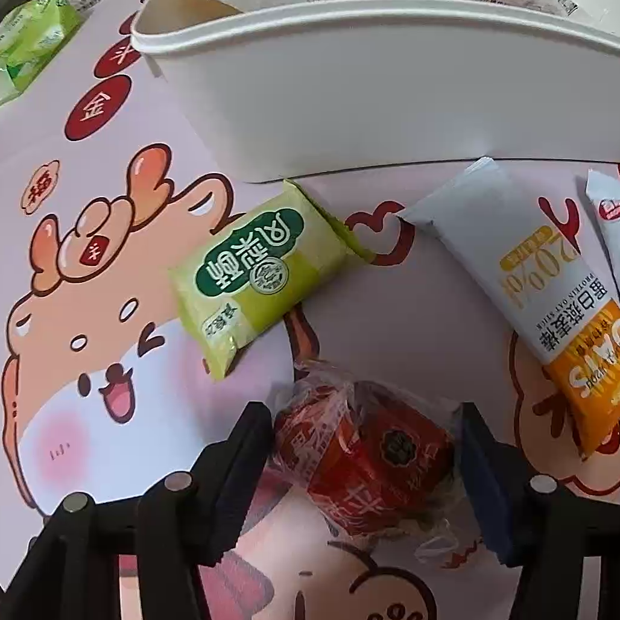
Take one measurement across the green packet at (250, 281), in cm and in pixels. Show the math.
Actual span ≈ 6.8 cm
Opposite edges: (188, 331), (332, 216)
Span in pixels = √((332 - 188)² + (331 - 216)²) = 184 px
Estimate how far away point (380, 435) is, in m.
0.094
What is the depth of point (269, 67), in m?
0.088
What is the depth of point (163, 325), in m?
0.138
